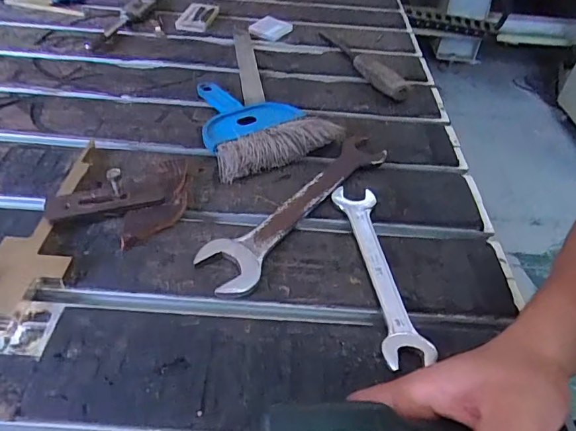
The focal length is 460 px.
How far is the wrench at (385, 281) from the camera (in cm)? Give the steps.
Edge pixels: (342, 187), (406, 347)
Actual size across the view ≈ 14.3 cm
Size in pixels = sqrt((406 - 342)^2 + (347 - 187)^2) = 172 px
Depth = focal length * actual size / size in pixels = 460 * 14.3 / 172 = 38.2 cm
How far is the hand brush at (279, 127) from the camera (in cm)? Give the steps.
Edge pixels: (201, 133), (345, 133)
Actual size across the view ≈ 16.5 cm
Size in pixels = 345 - 201 = 144 px
Depth = focal length * actual size / size in pixels = 460 * 16.5 / 144 = 52.7 cm
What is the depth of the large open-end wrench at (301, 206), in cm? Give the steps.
Edge pixels: (195, 265), (365, 138)
Actual size across the view ≈ 20.0 cm
Size in pixels = sqrt((365 - 195)^2 + (265 - 138)^2) = 212 px
Depth = focal length * actual size / size in pixels = 460 * 20.0 / 212 = 43.4 cm
